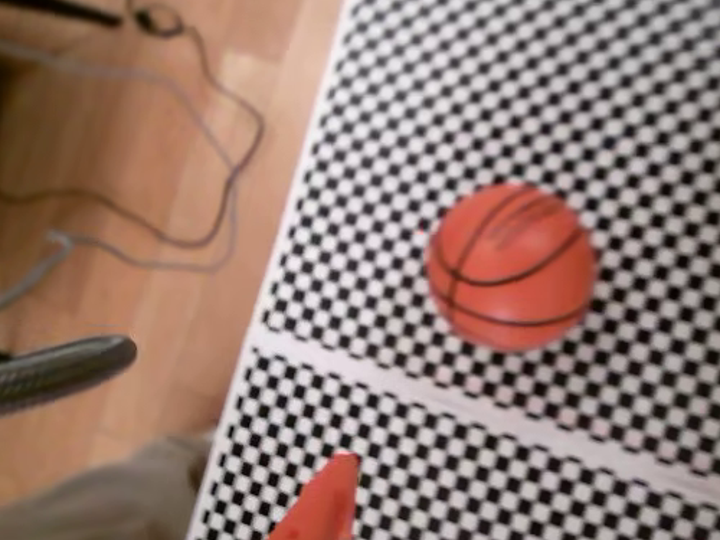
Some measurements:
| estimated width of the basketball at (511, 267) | 2.2 inches. |
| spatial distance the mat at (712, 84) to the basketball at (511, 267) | 5.1 inches. |
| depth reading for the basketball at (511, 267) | 6.1 inches. |
